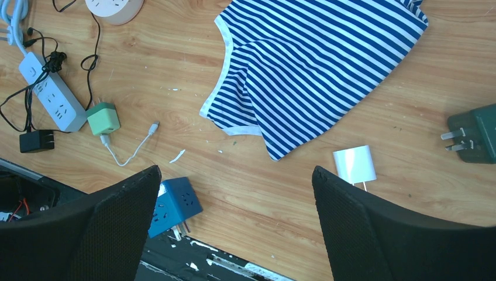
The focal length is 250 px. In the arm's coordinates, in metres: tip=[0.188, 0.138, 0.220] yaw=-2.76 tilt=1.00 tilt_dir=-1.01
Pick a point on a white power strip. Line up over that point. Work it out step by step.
White power strip: at (57, 99)
Going straight down, the gripper lands at: (282, 168)
Error right in the image ≈ -0.379 m
Error up in the image ≈ 0.116 m
Image right, in the arm's axes = (cos(yaw), sin(yaw)) = (cos(-2.76), sin(-2.76)) = (-0.928, -0.372)
Image up, in the arm's axes = (-sin(yaw), cos(yaw)) = (0.372, -0.928)
Move = error right × image right + error up × image up = -0.379 × (-0.928, -0.372) + 0.116 × (0.372, -0.928) = (0.395, 0.033) m
New position = tip + move = (0.188, 0.138) + (0.395, 0.033) = (0.583, 0.171) m
Distance to move = √(0.395² + 0.033²) = 0.396 m
Lined up already (within 0.02 m)? 0.396 ≥ 0.02, so no
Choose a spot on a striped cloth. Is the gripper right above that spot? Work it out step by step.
Striped cloth: at (314, 50)
Going straight down, the gripper lands at: (282, 168)
Error right in the image ≈ 0.047 m
Error up in the image ≈ 0.151 m
Image right, in the arm's axes = (cos(yaw), sin(yaw)) = (cos(-2.76), sin(-2.76)) = (-0.928, -0.372)
Image up, in the arm's axes = (-sin(yaw), cos(yaw)) = (0.372, -0.928)
Move = error right × image right + error up × image up = 0.047 × (-0.928, -0.372) + 0.151 × (0.372, -0.928) = (0.013, -0.158) m
New position = tip + move = (0.188, 0.138) + (0.013, -0.158) = (0.201, -0.020) m
Distance to move = √(0.013² + (-0.158)²) = 0.159 m
Lined up (within 0.02 m)? 0.159 ≥ 0.02, so no
